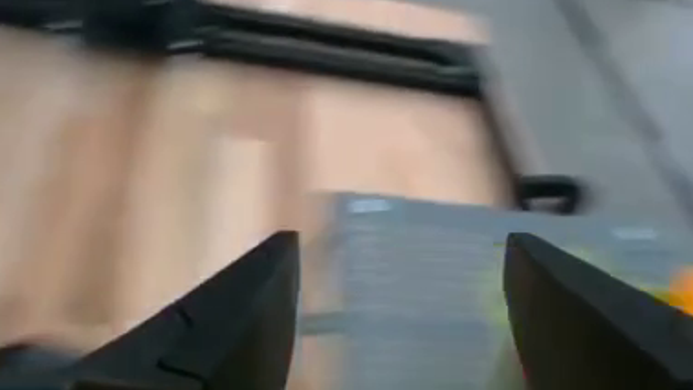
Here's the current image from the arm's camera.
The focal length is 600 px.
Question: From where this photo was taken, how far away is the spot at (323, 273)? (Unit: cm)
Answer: Roughly 46.0 centimeters.

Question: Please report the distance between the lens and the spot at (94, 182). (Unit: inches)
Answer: Roughly 18.0 inches.

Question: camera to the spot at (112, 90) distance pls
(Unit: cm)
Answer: Roughly 52.6 centimeters.

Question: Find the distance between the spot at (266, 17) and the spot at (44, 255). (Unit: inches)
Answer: Roughly 13.7 inches.

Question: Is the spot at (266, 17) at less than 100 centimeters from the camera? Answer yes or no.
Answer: Yes.

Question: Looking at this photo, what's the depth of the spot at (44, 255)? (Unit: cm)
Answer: Roughly 40.9 centimeters.

